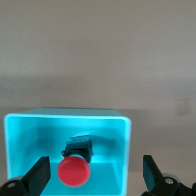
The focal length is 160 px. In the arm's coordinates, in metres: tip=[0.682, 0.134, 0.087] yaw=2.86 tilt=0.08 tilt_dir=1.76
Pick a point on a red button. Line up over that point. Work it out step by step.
Red button: pixel (74, 170)
Spot straight below the gripper: (98, 128)
Gap right in the picture ≈ -0.028 m
Gap up in the picture ≈ -0.023 m
Picture right, in the arm's axes = (cos(yaw), sin(yaw)) = (cos(2.86), sin(2.86)) = (-0.961, 0.278)
Picture up, in the arm's axes = (-sin(yaw), cos(yaw)) = (-0.278, -0.961)
Move = gap right × picture right + gap up × picture up = -0.028 × (-0.961, 0.278) + (-0.023) × (-0.278, -0.961) = (0.033, 0.014) m
Goal = tip + move = (0.682, 0.134) + (0.033, 0.014) = (0.715, 0.148) m
Length of the move = √(0.033² + 0.014²) = 0.036 m
Lined up to begin with (within 0.02 m)? 0.036 ≥ 0.02, so no
